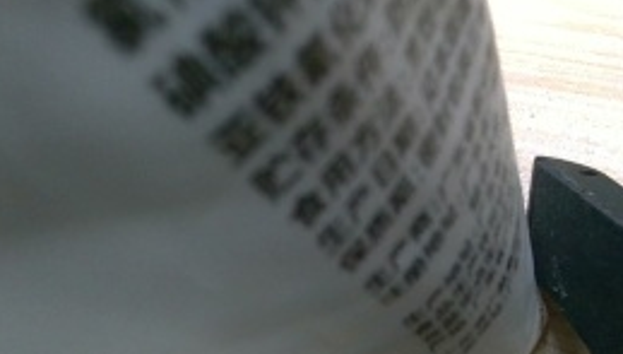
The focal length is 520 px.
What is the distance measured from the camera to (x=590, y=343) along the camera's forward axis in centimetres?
7.5

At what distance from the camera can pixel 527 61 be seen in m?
0.135

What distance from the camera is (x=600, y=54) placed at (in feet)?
0.419

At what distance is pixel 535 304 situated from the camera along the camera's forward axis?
3.46 inches

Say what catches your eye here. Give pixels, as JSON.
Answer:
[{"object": "printed packet", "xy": [181, 111]}]

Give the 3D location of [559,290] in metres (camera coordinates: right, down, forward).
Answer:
(0.040, 0.018, 0.084)

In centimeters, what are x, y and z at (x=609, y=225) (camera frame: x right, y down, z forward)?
(4.0, 0.6, 6.9)

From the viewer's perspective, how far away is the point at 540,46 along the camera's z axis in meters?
0.136

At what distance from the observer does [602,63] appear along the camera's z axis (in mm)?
126

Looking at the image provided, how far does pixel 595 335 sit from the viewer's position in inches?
2.88

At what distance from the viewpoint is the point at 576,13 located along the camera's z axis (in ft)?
0.449
